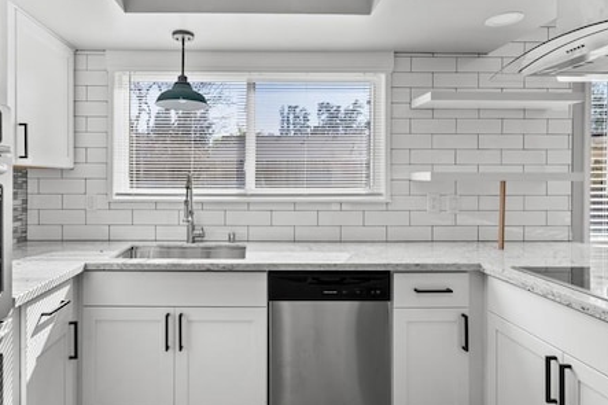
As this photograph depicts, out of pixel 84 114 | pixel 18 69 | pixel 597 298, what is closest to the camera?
pixel 597 298

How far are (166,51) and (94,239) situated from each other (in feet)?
4.04

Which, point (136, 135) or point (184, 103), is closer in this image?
point (184, 103)

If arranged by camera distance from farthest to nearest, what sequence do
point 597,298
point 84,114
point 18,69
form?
point 84,114 > point 18,69 > point 597,298

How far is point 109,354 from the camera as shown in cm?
241

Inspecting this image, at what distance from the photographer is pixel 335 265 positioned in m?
2.43

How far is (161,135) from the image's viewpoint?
10.0ft

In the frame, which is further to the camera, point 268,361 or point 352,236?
point 352,236

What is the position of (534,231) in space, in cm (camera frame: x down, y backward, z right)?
(17, -327, 142)

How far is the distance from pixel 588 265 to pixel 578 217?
3.33ft

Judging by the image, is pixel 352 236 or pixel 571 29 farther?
pixel 352 236

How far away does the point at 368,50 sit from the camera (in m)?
3.03

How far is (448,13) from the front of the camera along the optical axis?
2.36m

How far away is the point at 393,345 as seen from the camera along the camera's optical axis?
2.53 m

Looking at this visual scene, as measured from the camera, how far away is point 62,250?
8.74 ft

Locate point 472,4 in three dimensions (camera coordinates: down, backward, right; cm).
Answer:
(-88, -225, 74)

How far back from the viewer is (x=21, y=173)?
114 inches

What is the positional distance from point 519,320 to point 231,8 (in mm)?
1848

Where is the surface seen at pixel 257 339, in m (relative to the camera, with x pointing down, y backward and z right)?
(0.65, -2.46, -0.23)

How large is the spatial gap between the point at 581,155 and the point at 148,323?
107 inches

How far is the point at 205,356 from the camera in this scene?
245cm

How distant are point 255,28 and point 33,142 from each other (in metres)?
1.24

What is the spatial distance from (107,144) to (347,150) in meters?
1.48
